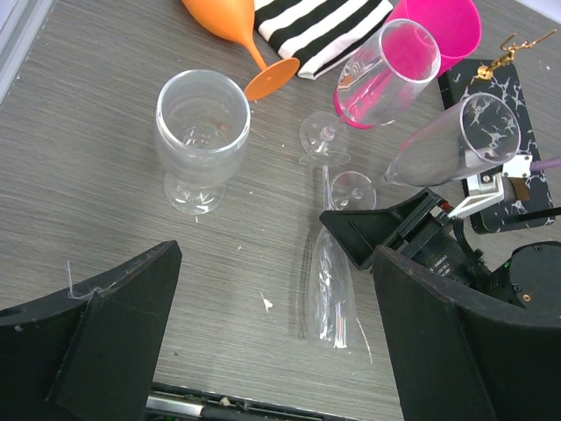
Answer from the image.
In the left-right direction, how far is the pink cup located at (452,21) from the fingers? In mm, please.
170 mm right.
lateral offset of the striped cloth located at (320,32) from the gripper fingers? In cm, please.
5.3 cm right.
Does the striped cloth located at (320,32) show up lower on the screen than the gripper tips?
No.
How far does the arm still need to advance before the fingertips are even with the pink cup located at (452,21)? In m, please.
Roughly 0.275 m.
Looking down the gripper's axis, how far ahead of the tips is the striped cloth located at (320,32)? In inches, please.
Roughly 15.5 in.
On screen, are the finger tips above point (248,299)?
Yes.
